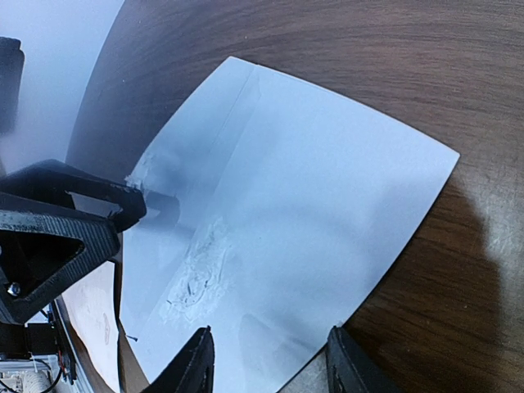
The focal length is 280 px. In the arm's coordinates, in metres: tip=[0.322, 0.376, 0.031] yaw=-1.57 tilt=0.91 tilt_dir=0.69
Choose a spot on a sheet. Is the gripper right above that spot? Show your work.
Sheet: at (288, 192)
Going straight down, the gripper lands at: (293, 335)
Offset right in the image ≈ 0.000 m
Offset up in the image ≈ 0.060 m
Image right, in the arm's axes = (cos(yaw), sin(yaw)) = (cos(-1.57), sin(-1.57)) = (0.001, -1.000)
Image up, in the arm's axes = (-sin(yaw), cos(yaw)) = (1.000, 0.001)
Move = offset right × image right + offset up × image up = 0.000 × (0.001, -1.000) + 0.060 × (1.000, 0.001) = (0.060, 0.000) m
Goal = tip + move = (0.322, 0.376) + (0.060, 0.000) = (0.382, 0.376) m
Length of the move = √(0.060² + 0.000²) = 0.060 m
Lined up (within 0.02 m)? 0.060 ≥ 0.02, so no
